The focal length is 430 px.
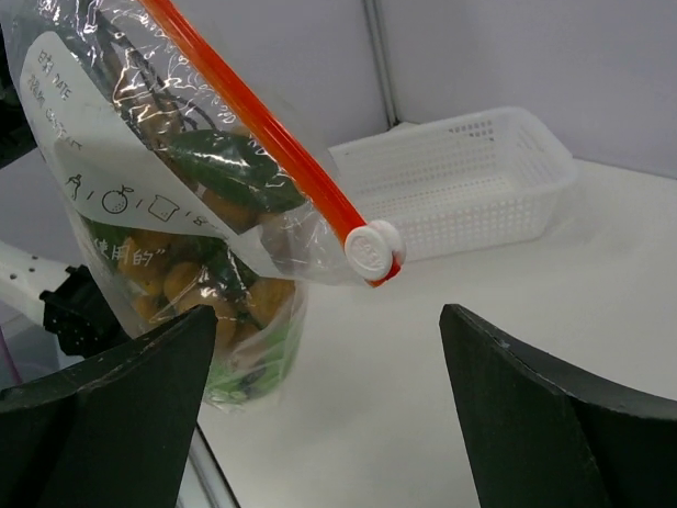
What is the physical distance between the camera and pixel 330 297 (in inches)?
23.62

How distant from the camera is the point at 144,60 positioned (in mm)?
155

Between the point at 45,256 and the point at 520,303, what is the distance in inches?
30.73

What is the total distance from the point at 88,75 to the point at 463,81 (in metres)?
0.82

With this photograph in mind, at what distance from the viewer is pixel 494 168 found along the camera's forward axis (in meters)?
0.73

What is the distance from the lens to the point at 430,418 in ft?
1.38

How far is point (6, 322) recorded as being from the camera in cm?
73.9

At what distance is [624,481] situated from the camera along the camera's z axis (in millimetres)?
58

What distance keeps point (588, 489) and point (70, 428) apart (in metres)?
0.08

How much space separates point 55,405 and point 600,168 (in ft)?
2.57

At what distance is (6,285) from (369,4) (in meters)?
0.85

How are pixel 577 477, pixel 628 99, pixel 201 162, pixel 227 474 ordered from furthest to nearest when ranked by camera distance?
pixel 628 99, pixel 227 474, pixel 201 162, pixel 577 477

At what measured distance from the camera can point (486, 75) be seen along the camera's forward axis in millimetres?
796

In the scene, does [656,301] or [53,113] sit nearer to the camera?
[53,113]

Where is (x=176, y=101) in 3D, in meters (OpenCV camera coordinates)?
(-0.058, -0.055, 0.153)

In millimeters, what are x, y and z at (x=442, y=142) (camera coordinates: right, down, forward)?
(175, -187, 719)

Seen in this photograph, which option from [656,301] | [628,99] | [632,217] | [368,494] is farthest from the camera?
[628,99]

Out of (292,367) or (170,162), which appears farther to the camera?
(292,367)

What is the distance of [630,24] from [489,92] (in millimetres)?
262

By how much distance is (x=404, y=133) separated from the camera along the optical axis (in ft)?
2.36

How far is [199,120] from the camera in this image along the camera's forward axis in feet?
0.50

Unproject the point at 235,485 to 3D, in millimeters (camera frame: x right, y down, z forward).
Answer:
(-100, 226, 415)
